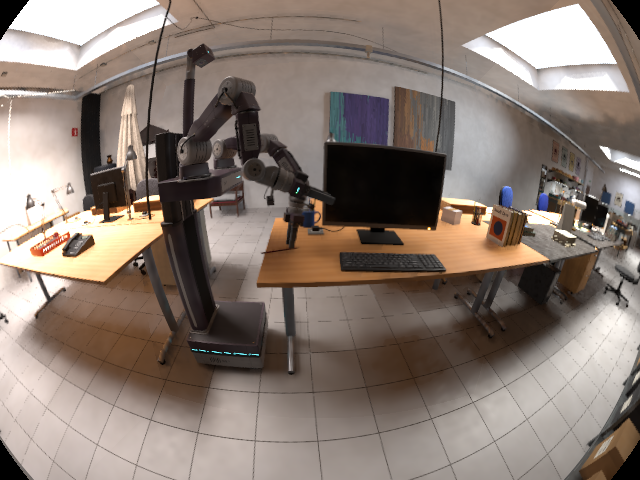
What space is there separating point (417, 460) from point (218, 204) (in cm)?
433.3

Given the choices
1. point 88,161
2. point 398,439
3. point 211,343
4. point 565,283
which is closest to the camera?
point 398,439

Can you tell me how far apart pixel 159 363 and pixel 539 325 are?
308.4 cm

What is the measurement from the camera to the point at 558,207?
5581mm

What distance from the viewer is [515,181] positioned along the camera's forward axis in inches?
197.32

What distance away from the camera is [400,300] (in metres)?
1.846

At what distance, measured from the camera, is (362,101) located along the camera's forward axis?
3.959 meters

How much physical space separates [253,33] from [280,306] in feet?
13.382

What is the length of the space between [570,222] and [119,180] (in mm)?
4429

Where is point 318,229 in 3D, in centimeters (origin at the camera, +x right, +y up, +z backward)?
(-0.8, 5.5, -118.8)

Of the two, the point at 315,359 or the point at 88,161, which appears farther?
the point at 88,161

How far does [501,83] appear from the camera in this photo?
3019 mm

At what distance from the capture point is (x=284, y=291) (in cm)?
124.6

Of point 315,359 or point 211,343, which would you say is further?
point 315,359

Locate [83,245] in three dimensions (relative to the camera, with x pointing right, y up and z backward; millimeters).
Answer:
(-1440, -33, -844)

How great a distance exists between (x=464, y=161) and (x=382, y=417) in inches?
229.60

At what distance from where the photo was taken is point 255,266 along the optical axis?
2.350 meters

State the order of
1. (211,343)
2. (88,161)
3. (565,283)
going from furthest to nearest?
(88,161), (565,283), (211,343)

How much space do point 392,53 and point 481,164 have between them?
13.243 ft

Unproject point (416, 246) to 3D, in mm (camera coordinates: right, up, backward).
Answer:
(482, -32, -1065)

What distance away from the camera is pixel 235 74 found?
3461 millimetres

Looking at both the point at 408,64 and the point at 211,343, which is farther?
the point at 408,64

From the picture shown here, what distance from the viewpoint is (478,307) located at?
150.2cm
